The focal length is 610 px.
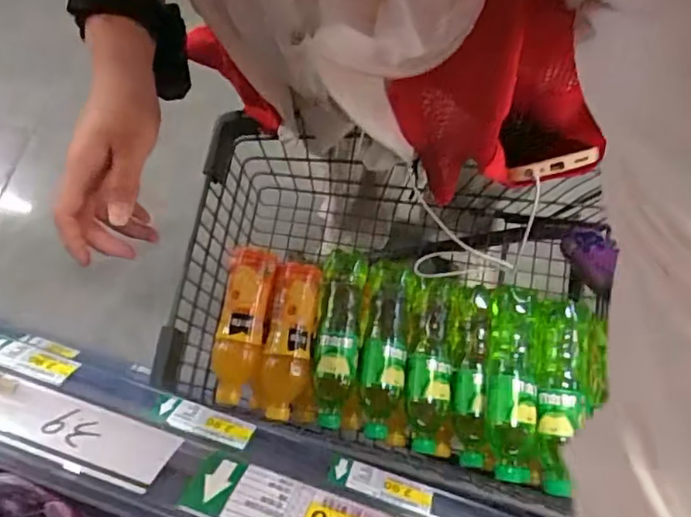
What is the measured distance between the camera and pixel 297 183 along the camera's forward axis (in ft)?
2.957

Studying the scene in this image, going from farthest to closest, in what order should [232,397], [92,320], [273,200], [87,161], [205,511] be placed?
[92,320] → [273,200] → [232,397] → [87,161] → [205,511]

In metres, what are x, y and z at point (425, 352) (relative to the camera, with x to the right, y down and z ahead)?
(0.106, 0.125, 0.806)

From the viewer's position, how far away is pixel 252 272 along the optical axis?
801 mm

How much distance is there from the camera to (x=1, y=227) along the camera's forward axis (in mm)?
1444

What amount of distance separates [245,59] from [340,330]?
414 mm

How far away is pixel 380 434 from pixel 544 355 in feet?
0.766

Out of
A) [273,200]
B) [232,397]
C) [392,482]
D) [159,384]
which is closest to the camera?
[392,482]

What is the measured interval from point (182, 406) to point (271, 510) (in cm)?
33.6

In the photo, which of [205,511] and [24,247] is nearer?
[205,511]

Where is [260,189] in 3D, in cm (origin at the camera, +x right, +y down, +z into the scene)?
(-12.8, -10.5, 91.8)

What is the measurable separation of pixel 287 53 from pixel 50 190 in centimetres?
127.9

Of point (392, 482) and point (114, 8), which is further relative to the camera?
point (392, 482)

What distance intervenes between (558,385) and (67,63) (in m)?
1.479

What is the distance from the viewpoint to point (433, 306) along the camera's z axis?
2.720 ft

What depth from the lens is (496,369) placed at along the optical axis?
0.766m

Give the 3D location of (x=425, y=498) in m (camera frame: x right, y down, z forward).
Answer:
(0.071, 0.212, 0.536)

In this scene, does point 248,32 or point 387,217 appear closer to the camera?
point 248,32

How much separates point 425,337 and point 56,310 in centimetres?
92.5

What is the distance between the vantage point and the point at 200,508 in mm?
254

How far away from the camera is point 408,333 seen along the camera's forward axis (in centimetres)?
81.5

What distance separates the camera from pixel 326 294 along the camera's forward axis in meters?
0.829

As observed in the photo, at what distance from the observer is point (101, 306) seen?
1404 millimetres
